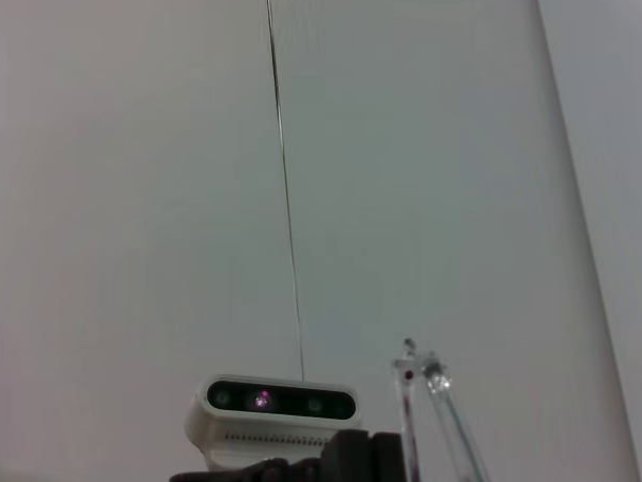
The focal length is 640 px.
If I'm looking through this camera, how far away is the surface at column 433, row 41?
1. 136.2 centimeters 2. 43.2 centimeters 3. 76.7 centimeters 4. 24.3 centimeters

3. 76.7 centimeters

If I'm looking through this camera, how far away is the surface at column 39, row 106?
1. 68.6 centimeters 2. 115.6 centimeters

1. 68.6 centimeters

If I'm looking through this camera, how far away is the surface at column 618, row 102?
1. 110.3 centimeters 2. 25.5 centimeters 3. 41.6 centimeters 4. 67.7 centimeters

4. 67.7 centimeters

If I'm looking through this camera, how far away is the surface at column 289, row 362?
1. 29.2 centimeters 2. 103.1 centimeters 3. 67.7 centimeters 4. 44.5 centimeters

3. 67.7 centimeters

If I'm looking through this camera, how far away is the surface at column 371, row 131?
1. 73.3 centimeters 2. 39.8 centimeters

1. 73.3 centimeters

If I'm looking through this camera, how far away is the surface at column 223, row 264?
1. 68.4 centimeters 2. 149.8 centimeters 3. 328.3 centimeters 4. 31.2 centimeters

1. 68.4 centimeters

